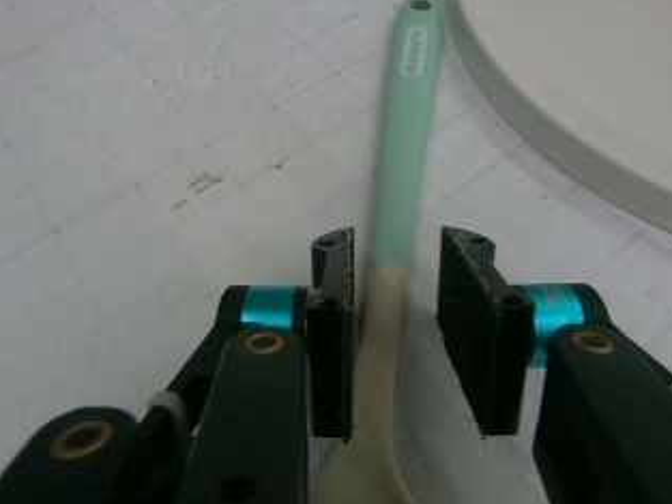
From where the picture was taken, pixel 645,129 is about 11.4 cm away.
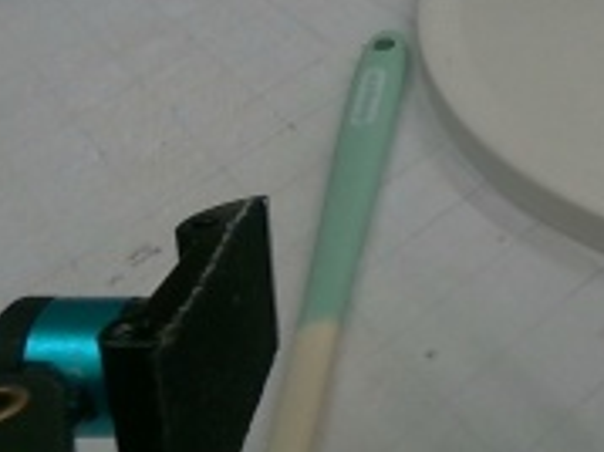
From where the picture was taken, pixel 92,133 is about 23.9 cm away.
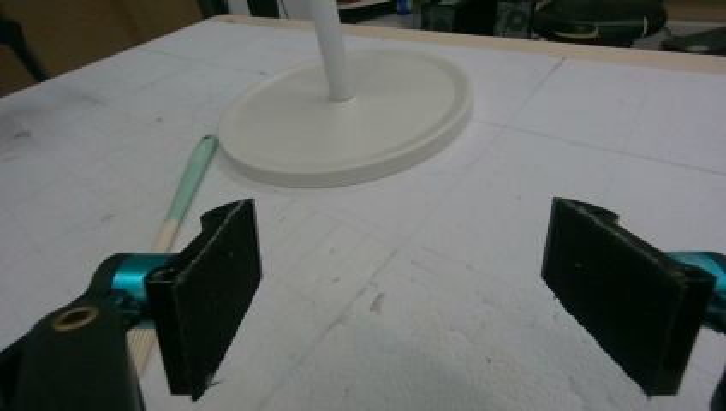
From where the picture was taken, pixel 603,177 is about 20.3 cm away.
